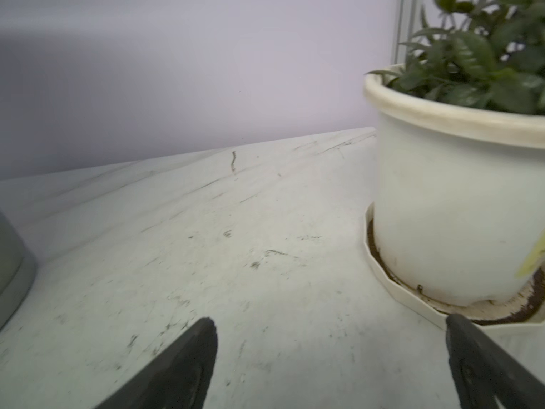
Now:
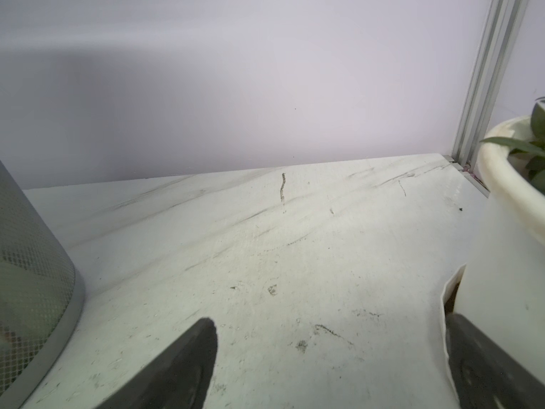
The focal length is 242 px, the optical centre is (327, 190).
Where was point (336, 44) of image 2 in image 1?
[271, 30]
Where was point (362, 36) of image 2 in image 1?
[293, 23]
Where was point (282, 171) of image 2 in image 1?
[232, 150]
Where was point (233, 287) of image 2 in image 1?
[190, 237]
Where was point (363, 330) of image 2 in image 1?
[306, 248]
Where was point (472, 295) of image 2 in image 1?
[377, 194]
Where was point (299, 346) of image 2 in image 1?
[253, 265]
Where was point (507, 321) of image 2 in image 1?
[390, 192]
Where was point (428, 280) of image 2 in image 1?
[358, 210]
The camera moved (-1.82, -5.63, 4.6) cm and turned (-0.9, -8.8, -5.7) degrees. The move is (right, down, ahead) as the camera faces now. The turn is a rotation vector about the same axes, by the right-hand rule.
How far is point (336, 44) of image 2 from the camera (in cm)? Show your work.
Same point in image 1: (271, 30)
Lens distortion: small, but non-square pixels can throw off triangulation
Depth ≈ 34.5 cm
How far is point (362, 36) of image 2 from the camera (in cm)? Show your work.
Same point in image 1: (293, 23)
Lens distortion: small, but non-square pixels can throw off triangulation
Depth ≈ 34.4 cm
